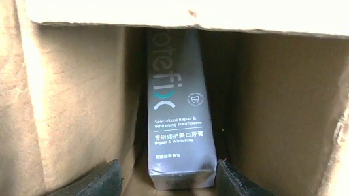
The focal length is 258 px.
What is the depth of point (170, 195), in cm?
17.8
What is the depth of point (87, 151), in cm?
12.7
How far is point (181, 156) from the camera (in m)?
0.15
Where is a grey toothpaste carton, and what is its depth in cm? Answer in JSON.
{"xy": [176, 121], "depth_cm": 16.3}
